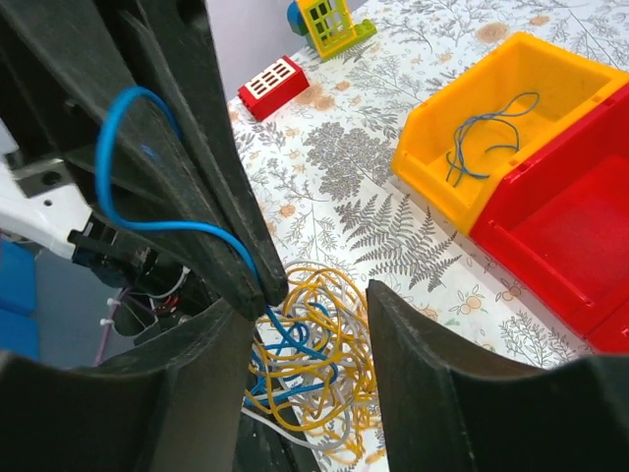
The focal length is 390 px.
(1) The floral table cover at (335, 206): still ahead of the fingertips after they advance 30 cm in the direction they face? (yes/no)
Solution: No
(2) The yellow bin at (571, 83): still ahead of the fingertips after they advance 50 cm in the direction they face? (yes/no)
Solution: No
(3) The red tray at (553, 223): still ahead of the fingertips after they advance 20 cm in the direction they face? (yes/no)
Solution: No
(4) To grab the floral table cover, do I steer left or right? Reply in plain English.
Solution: To reach the floral table cover, the hand has to go right.
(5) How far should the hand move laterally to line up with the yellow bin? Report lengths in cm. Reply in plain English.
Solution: The horizontal offset in the image from the tool tip to the yellow bin is 24.1 cm to the right.
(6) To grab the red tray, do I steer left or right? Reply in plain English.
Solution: For alignment with the red tray, the direction of travel is right.
